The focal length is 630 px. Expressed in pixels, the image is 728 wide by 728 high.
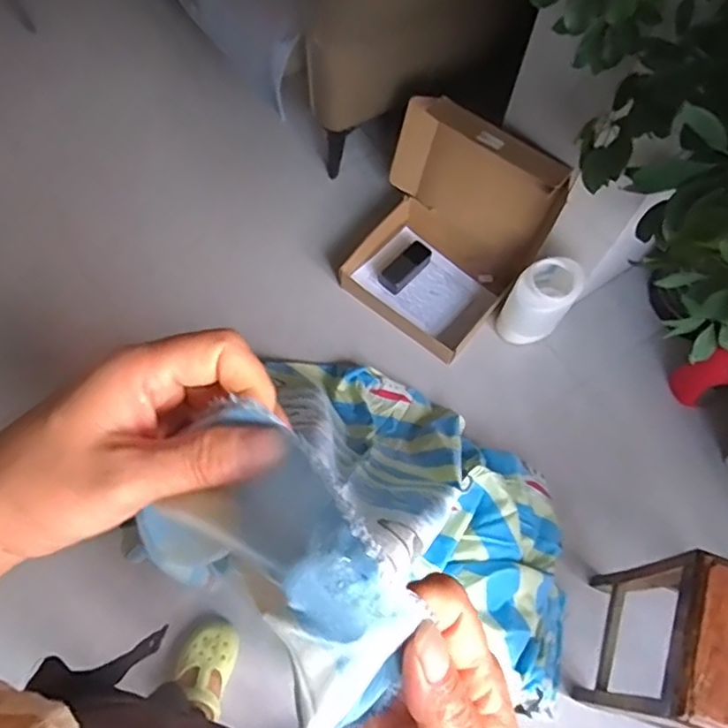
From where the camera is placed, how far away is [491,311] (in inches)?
54.61

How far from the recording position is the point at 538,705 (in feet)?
3.67

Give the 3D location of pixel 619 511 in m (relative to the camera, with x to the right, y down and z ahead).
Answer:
(0.519, 0.298, 1.276)

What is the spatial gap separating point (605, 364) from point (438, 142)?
60.0 cm

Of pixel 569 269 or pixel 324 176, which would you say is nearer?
pixel 569 269

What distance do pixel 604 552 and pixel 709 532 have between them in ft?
0.66

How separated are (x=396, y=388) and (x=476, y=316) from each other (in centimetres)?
25.2

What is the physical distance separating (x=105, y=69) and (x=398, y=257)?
1.28 metres

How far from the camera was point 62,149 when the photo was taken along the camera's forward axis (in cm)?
214.0

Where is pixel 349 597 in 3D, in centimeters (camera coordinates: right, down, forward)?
(-0.4, 7.1, 19.0)

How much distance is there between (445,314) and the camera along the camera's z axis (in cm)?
142.3

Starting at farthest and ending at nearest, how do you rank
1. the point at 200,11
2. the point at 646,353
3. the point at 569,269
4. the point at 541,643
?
the point at 200,11, the point at 646,353, the point at 569,269, the point at 541,643

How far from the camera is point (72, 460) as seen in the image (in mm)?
214

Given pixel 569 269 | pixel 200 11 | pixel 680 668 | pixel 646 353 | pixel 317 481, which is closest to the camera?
pixel 317 481

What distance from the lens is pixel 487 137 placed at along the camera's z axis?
4.082 feet

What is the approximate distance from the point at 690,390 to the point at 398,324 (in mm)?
628

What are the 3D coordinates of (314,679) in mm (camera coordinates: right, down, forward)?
(-16, 101, 200)

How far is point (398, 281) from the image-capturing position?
1437 mm

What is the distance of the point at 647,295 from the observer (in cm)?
141.3

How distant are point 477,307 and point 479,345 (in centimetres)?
8.8

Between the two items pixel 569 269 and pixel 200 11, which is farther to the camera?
pixel 200 11

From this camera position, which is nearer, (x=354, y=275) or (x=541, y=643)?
(x=541, y=643)

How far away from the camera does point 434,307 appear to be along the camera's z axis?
1.43 metres
